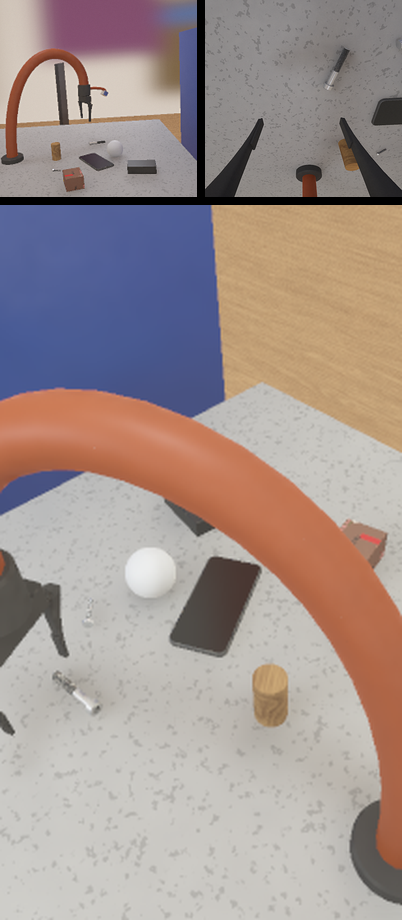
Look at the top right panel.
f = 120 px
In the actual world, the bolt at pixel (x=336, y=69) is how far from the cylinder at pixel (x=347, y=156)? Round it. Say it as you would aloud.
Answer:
Twenty-one centimetres
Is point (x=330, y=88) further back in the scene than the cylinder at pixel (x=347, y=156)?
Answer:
Nope
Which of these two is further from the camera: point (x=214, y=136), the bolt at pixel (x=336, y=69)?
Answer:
Point (x=214, y=136)
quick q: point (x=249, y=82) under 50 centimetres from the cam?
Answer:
Yep
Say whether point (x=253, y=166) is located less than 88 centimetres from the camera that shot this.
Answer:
Yep
